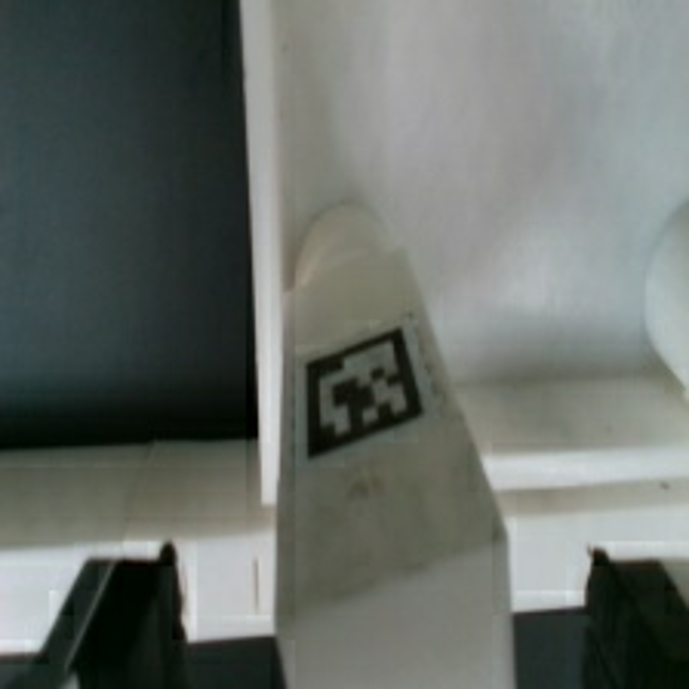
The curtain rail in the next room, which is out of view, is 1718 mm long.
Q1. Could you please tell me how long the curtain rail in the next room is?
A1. The curtain rail is 1718 mm long.

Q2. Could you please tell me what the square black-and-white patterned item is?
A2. It is a fiducial marker, similar to an AprilTag or ArUco tag.

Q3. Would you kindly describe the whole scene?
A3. A long, pale bar-like object with a square black-and-white marker on it extends up the middle of the view, in front of whitish surfaces. A large dark panel or opening fills the upper left, and part of a rounded white object shows at the right edge. Two dark gripper fingers are visible in the lower corners.

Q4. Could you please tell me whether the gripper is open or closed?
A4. The gripper appears to be open, with its two dark fingers set wide apart.

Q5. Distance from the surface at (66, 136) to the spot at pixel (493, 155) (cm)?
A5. 12.1 cm.

